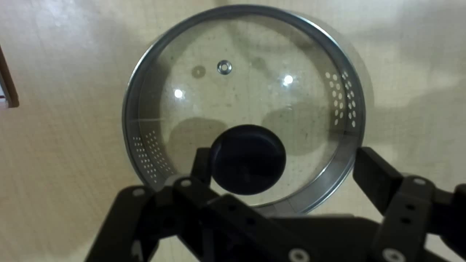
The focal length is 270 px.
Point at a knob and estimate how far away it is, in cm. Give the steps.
Position in the image: (248, 160)
Endpoints: (246, 125), (250, 195)
Span in pixels = sqrt((250 - 246)^2 + (195 - 125)^2) = 70 px
Actual span ≈ 5.0 cm
Depth = focal length * actual span / span in pixels = 270 * 5.0 / 70 = 19.3 cm
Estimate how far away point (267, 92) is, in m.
0.25
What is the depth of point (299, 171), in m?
0.28
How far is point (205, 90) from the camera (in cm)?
24.6
